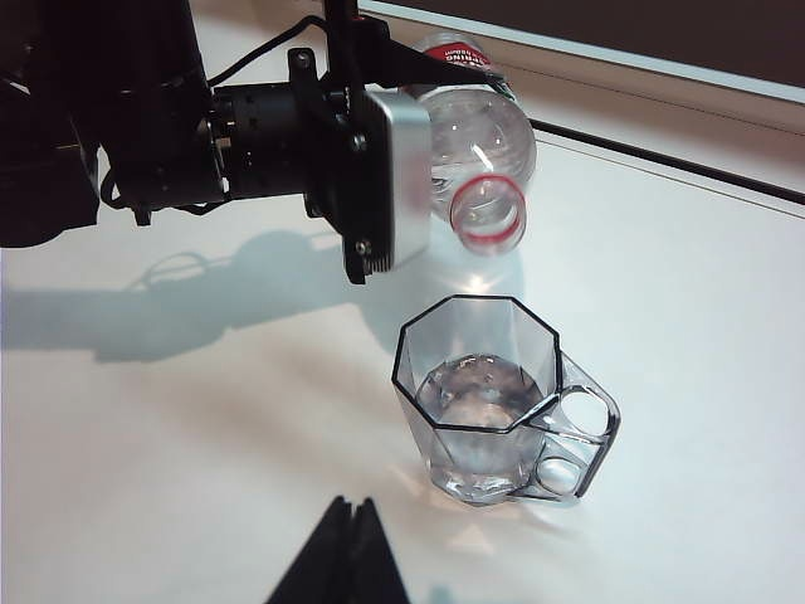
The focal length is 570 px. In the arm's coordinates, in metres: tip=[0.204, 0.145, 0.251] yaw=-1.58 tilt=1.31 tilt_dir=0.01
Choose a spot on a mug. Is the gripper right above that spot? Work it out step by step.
Mug: at (516, 439)
Spot straight below the gripper: below the picture
Gap right in the picture ≈ 0.044 m
Gap up in the picture ≈ 0.092 m
Picture right, in the arm's axes = (cos(yaw), sin(yaw)) = (cos(-1.58), sin(-1.58)) = (-0.009, -1.000)
Picture up, in the arm's axes = (-sin(yaw), cos(yaw)) = (1.000, -0.009)
Move = gap right × picture right + gap up × picture up = 0.044 × (-0.009, -1.000) + 0.092 × (1.000, -0.009) = (0.092, -0.045) m
Goal = tip + move = (0.204, 0.145) + (0.092, -0.045) = (0.296, 0.100) m
Distance to move = √(0.092² + (-0.045)²) = 0.102 m
Lined up (within 0.02 m)? 0.102 ≥ 0.02, so no
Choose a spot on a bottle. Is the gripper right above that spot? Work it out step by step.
Bottle: at (484, 147)
Spot straight below the gripper: below the picture
Gap right in the picture ≈ 0.034 m
Gap up in the picture ≈ 0.186 m
Picture right, in the arm's axes = (cos(yaw), sin(yaw)) = (cos(-1.58), sin(-1.58)) = (-0.009, -1.000)
Picture up, in the arm's axes = (-sin(yaw), cos(yaw)) = (1.000, -0.009)
Move = gap right × picture right + gap up × picture up = 0.034 × (-0.009, -1.000) + 0.186 × (1.000, -0.009) = (0.186, -0.036) m
Goal = tip + move = (0.204, 0.145) + (0.186, -0.036) = (0.390, 0.109) m
Distance to move = √(0.186² + (-0.036)²) = 0.189 m
Lined up (within 0.02 m)? 0.189 ≥ 0.02, so no
